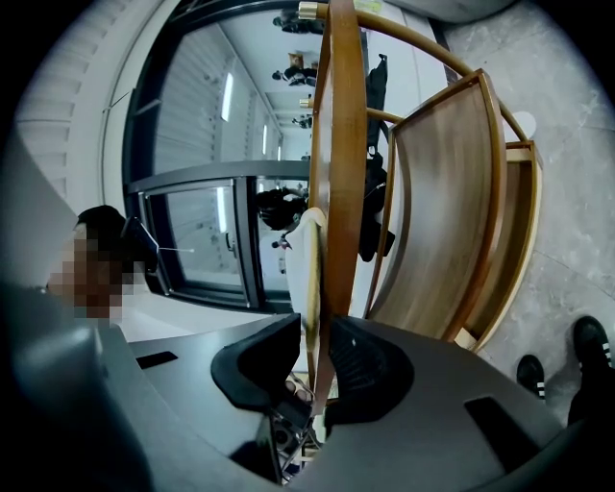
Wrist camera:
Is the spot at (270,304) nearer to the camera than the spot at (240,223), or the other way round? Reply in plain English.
Going with the spot at (240,223).
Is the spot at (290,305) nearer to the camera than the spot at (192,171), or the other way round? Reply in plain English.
Going with the spot at (192,171).
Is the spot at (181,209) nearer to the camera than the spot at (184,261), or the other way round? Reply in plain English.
Going with the spot at (181,209).
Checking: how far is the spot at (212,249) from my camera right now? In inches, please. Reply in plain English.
Approximately 34.3 inches.
